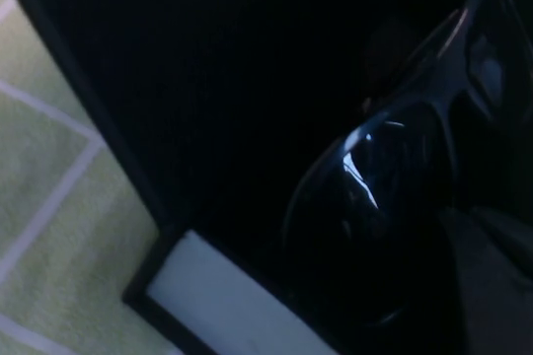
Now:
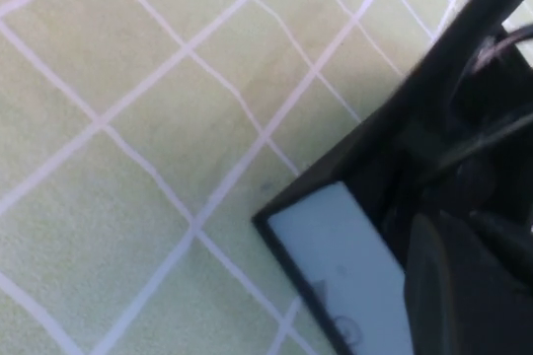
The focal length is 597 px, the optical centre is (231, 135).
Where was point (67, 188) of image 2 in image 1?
out of view
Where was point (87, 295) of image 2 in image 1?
out of view
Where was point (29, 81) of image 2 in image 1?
out of view
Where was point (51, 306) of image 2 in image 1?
out of view
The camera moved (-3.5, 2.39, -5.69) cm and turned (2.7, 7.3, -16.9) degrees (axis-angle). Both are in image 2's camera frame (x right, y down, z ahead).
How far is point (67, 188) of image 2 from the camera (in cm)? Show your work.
Match in image 1: out of view, so can't triangulate
Depth ≈ 15.0 cm
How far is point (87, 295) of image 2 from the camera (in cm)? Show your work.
Match in image 1: out of view, so can't triangulate
Depth ≈ 14.2 cm
